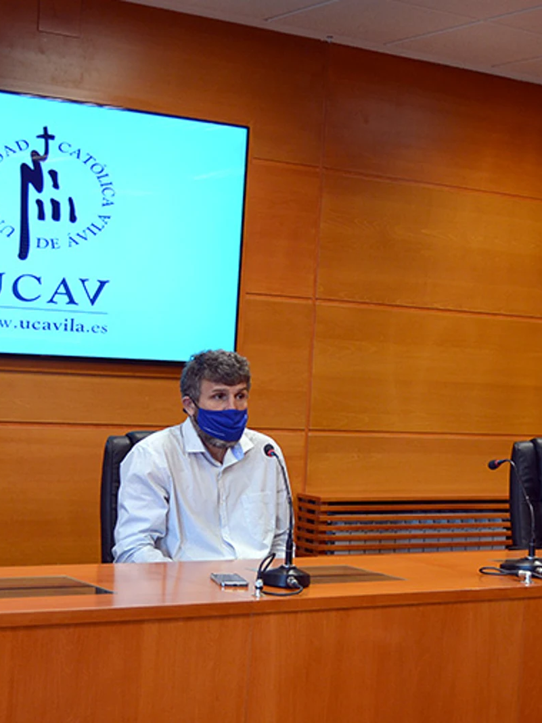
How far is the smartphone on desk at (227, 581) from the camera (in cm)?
274.8
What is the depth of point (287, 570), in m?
2.709
